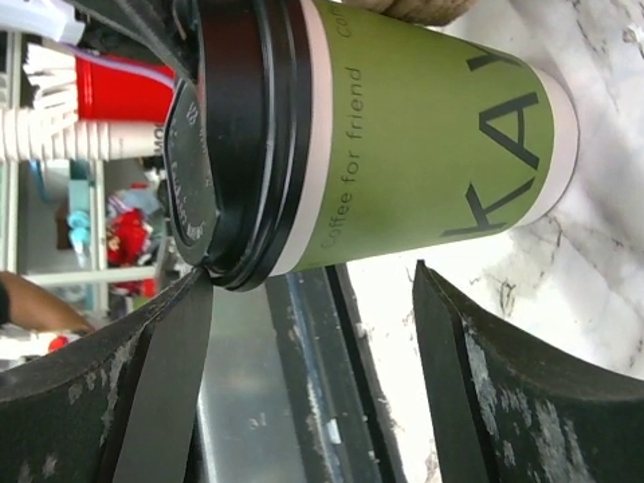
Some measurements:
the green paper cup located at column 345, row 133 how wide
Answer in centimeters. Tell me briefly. Just about 7.0cm.
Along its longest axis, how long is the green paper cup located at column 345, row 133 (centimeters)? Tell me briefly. Somewhere around 11.9cm.
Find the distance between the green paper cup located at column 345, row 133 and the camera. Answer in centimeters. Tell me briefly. About 12.7cm from the camera.
